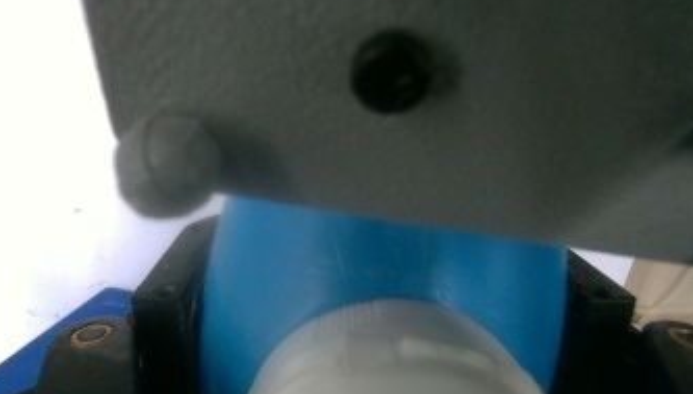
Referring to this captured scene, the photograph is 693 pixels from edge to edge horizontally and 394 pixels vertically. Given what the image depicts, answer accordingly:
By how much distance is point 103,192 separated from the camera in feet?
1.074

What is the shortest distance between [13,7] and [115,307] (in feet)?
0.721

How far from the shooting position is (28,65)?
30.7cm

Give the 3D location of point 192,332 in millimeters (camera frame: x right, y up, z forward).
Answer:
(-26, -23, 75)

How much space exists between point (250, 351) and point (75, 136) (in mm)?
316

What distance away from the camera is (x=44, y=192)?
0.327 meters

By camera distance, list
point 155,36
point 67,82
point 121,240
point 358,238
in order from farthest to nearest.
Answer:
point 121,240
point 67,82
point 358,238
point 155,36

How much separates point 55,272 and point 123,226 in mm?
73

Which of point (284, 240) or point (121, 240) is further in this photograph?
point (121, 240)

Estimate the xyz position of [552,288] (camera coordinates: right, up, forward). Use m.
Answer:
(0.035, -0.016, 0.080)

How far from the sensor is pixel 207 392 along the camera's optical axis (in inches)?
2.93

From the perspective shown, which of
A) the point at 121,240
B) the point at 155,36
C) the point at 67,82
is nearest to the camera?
the point at 155,36

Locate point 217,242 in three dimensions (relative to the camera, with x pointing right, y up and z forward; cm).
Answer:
(-2.4, -0.8, 8.0)

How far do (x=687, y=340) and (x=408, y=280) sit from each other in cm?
4.4

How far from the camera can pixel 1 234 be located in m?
0.333

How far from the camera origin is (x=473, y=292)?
7.1 cm

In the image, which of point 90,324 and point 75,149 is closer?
point 90,324

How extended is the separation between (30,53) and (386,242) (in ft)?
1.134

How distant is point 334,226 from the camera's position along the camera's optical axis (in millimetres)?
70

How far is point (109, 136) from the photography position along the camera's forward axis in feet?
1.044

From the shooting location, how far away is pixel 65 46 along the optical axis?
11.97 inches

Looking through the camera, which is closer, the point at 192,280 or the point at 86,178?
the point at 192,280
